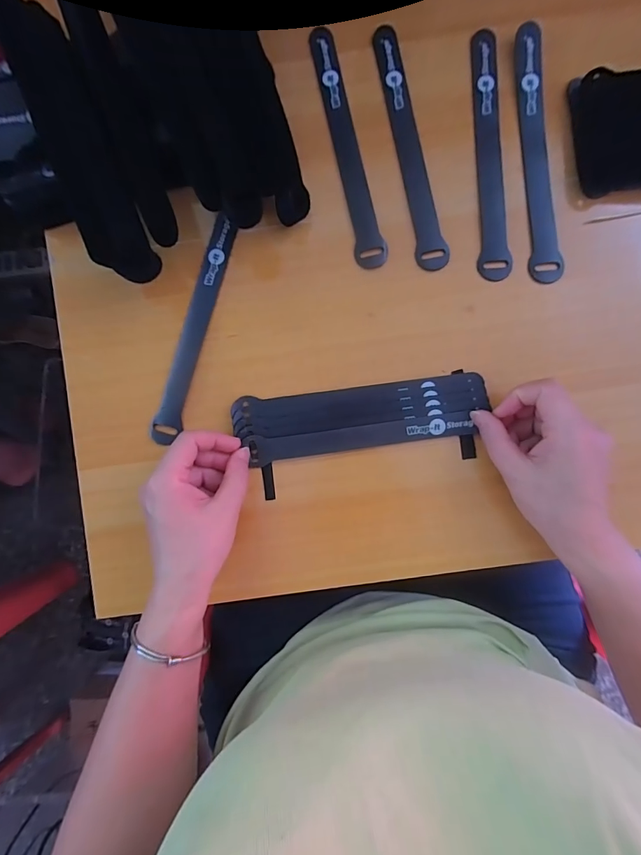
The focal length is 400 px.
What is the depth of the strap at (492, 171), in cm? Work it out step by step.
Edge pixels: (487, 30), (494, 281)
Real size ≈ 20.6 cm
Size in the image = √((494 - 487)² + (281 - 30)²) = 251 px
Distance from the camera = focal length × real size / size in the image = 400 × 20.6 / 251 = 32.8 cm
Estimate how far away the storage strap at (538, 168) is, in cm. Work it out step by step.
Edge pixels: (528, 21), (547, 285)
Real size ≈ 21.5 cm
Size in the image = √((547 - 528)² + (285 - 21)²) = 265 px
Distance from the camera = focal length × real size / size in the image = 400 × 21.5 / 265 = 32.5 cm
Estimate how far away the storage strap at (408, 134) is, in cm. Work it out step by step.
Edge pixels: (385, 24), (436, 271)
Real size ≈ 20.8 cm
Size in the image = √((436 - 385)² + (271 - 24)²) = 252 px
Distance from the camera = focal length × real size / size in the image = 400 × 20.8 / 252 = 33.0 cm
